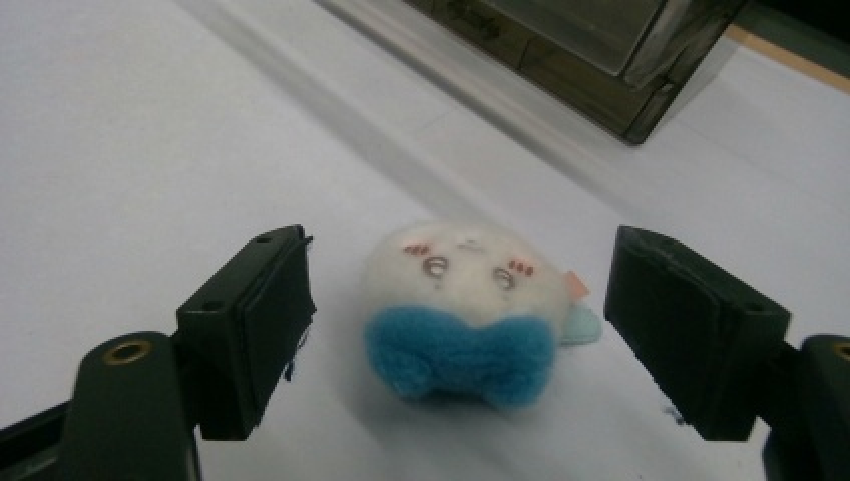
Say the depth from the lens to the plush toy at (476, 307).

4.7 inches, roughly.

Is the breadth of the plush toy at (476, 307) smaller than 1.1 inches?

No

